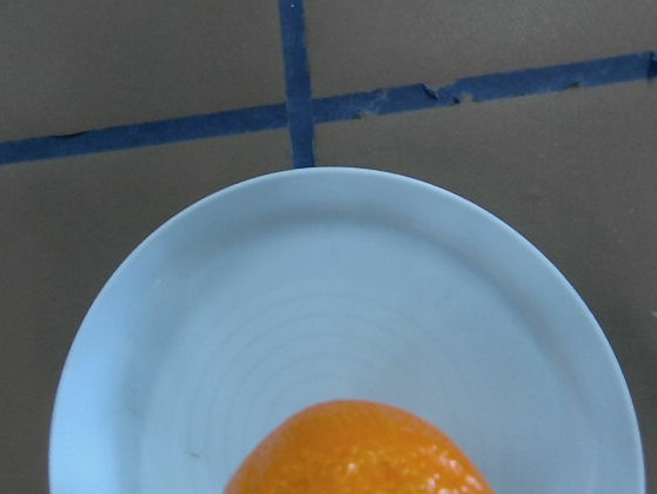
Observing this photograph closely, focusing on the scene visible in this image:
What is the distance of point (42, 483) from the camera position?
204 millimetres

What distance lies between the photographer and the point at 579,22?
197 mm

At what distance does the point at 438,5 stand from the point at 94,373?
0.610ft

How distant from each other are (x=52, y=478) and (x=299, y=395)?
0.09 m

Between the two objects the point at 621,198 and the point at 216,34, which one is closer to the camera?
the point at 621,198

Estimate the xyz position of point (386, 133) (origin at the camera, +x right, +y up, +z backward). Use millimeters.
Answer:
(22, 42, -202)

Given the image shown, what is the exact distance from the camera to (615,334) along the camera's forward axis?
0.18 metres

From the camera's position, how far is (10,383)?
0.691 feet

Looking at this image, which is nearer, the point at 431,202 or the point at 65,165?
the point at 431,202

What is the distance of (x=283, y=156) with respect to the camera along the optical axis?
206mm

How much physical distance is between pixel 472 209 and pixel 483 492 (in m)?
0.08

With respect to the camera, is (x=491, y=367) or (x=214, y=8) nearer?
(x=491, y=367)

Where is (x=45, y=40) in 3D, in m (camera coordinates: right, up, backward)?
(-0.120, 0.088, -0.226)

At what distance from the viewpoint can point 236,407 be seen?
0.641ft

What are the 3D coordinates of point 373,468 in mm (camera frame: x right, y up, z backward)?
(11, -54, -133)

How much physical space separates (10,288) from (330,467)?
0.515 ft

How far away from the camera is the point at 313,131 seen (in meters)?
0.21

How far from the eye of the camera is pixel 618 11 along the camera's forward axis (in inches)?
7.71

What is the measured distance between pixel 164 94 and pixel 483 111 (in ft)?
0.41

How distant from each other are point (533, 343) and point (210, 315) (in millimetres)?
112

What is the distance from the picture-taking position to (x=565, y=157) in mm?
192
